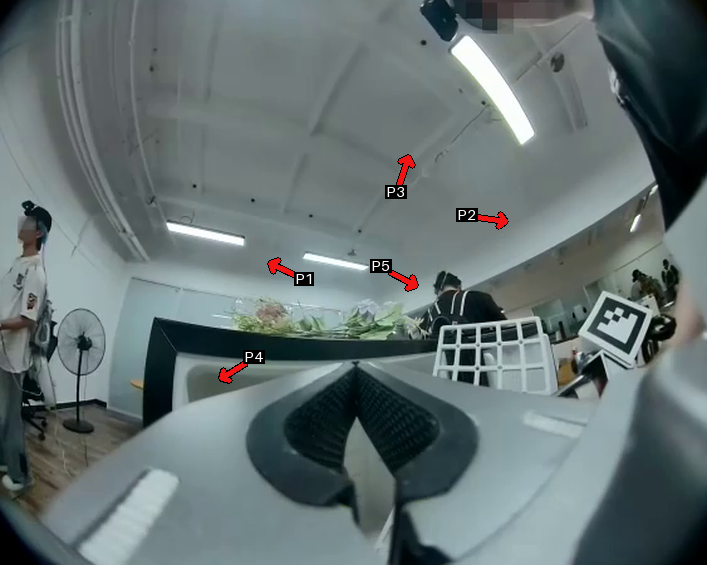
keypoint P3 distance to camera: 2.57 m
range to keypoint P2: 3.24 m
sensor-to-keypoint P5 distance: 4.62 m
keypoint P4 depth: 0.13 m
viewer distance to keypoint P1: 4.24 m
